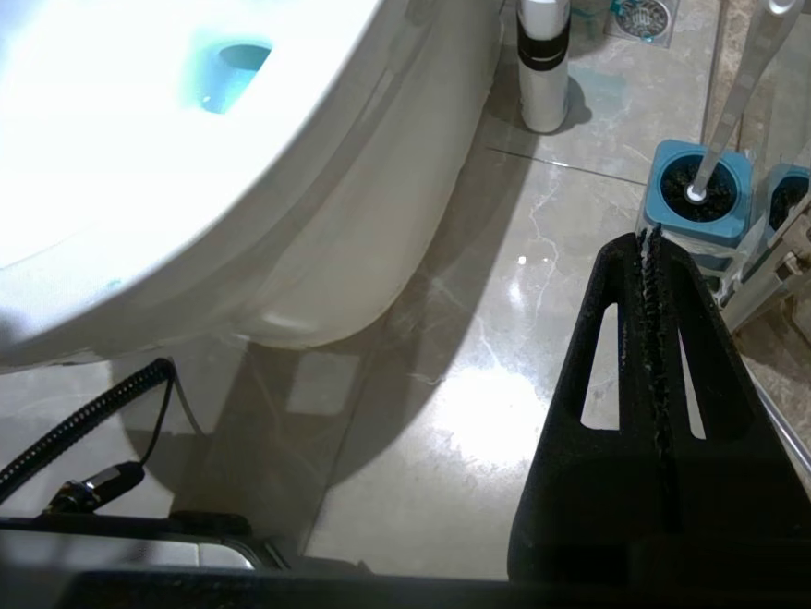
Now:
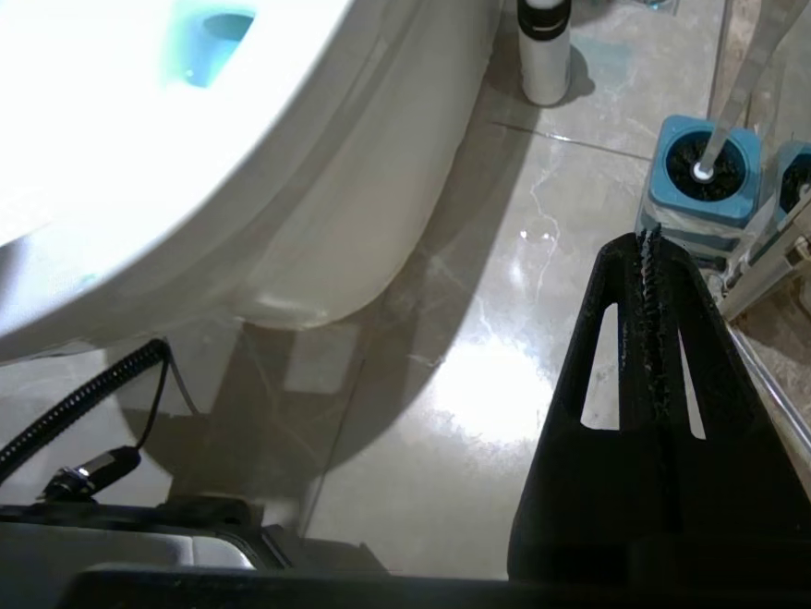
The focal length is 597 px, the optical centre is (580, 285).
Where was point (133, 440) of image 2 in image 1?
[136, 457]
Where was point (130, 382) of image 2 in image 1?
[135, 400]
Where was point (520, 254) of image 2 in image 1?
[519, 276]
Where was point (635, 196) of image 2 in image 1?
[631, 219]
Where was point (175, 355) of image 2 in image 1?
[179, 374]
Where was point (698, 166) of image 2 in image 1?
[691, 188]
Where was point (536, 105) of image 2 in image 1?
[535, 133]
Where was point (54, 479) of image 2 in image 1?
[60, 492]
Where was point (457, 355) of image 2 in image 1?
[457, 373]
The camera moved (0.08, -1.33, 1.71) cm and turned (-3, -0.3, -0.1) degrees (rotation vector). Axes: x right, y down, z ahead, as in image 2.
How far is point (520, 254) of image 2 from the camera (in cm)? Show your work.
In image 1: (519, 276)
Lens distortion: small
Without the rotation = (519, 276) rotated by (3, 0.3, 0.1) degrees = (522, 245)
Parallax in y = 245 - 254 = -9 px, too small to triangulate
Estimated depth ≈ 72.2 cm
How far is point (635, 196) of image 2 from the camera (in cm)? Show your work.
In image 1: (631, 219)
Lens distortion: small
Without the rotation = (631, 219) rotated by (3, 0.3, 0.1) degrees = (635, 187)
Parallax in y = 187 - 196 = -9 px, too small to triangulate
Estimated depth ≈ 75.6 cm
